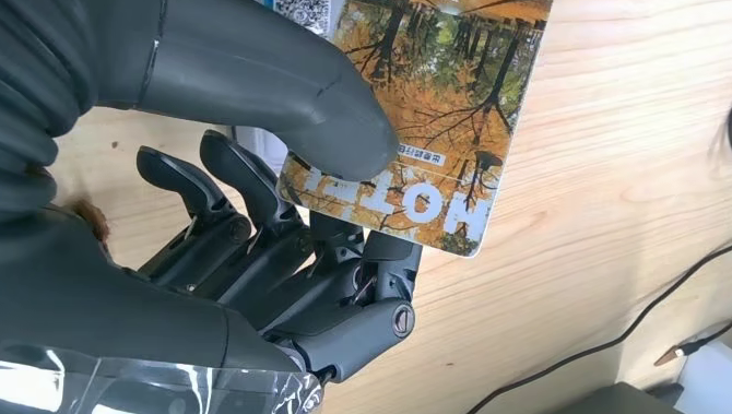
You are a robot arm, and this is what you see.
Pixel (601, 404) appears at a camera distance of 44 centimeters.
The grained table at (614, 169) appears at a camera distance of 33 centimeters.
Pixel (541, 182) appears at a camera distance of 31 centimeters.
